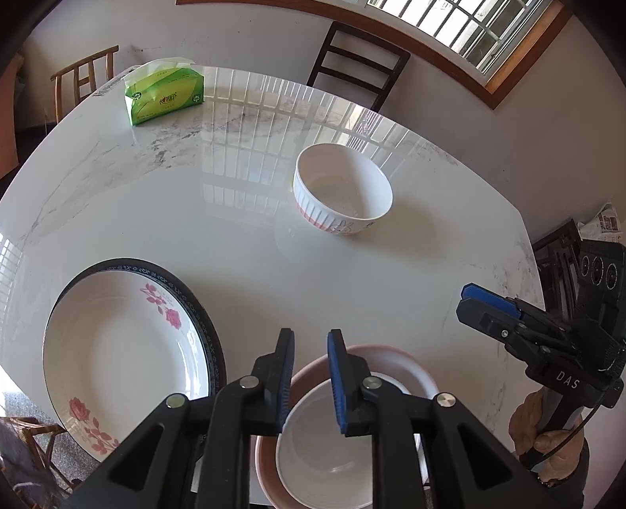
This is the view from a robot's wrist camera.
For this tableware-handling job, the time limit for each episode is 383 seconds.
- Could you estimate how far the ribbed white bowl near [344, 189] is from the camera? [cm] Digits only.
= 30.0
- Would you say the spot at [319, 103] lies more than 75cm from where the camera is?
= no
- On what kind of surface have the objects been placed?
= A glossy, white marble-patterned table
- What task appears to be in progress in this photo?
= Sorting or stacking dishes
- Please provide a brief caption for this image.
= Handheld grippers above tableware
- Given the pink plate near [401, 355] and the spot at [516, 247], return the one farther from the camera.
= spot at [516, 247]
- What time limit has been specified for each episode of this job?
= 383 seconds
